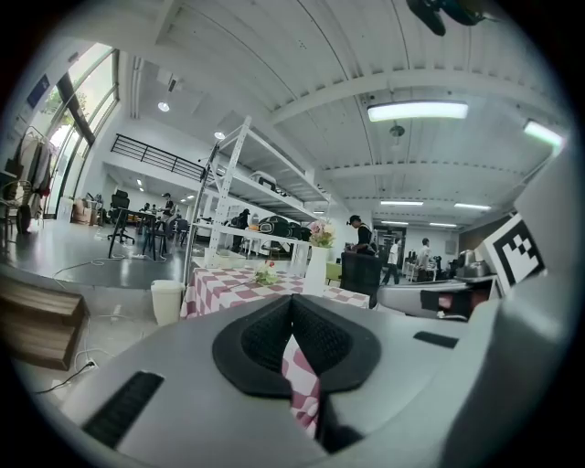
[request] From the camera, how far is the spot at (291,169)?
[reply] around 1.570 m
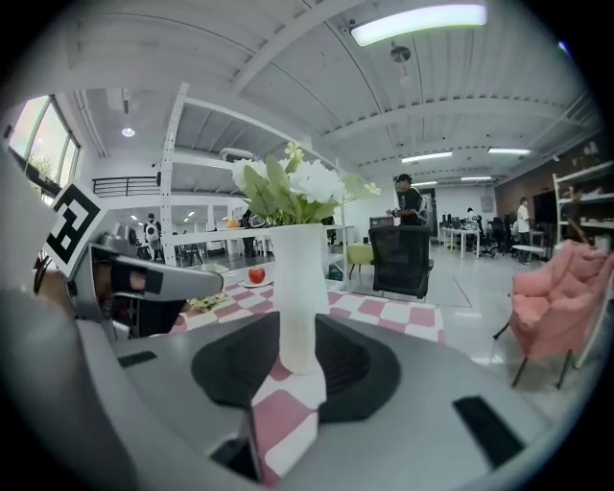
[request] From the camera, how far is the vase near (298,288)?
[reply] around 0.185 m
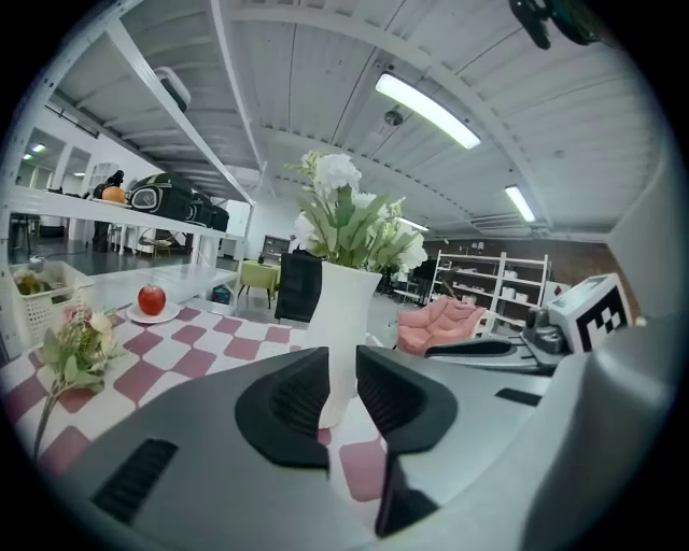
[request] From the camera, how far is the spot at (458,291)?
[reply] around 3.969 m
